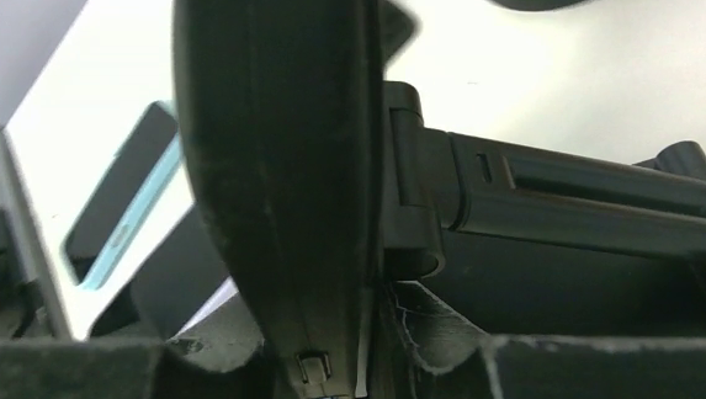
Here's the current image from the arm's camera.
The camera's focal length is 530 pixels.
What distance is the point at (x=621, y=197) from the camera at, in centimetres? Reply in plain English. In this image, the depth of the point at (x=621, y=197) is roughly 14 cm.
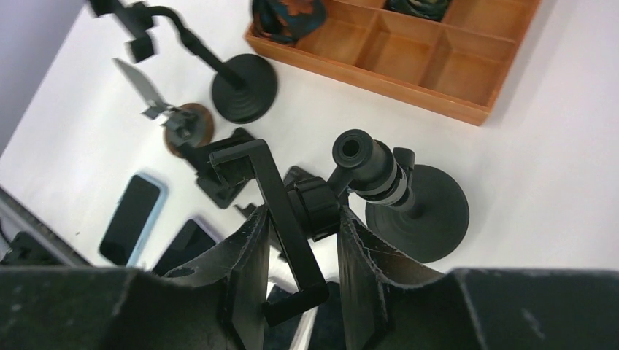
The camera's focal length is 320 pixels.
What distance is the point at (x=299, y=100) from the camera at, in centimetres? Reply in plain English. In this image, the depth of the point at (x=299, y=100) is roughly 47 cm.
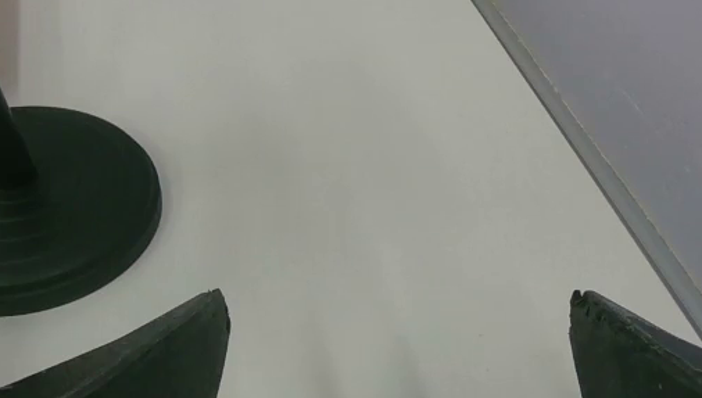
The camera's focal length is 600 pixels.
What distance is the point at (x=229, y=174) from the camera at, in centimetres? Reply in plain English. In this image, the depth of the point at (x=229, y=174) is roughly 32 cm.
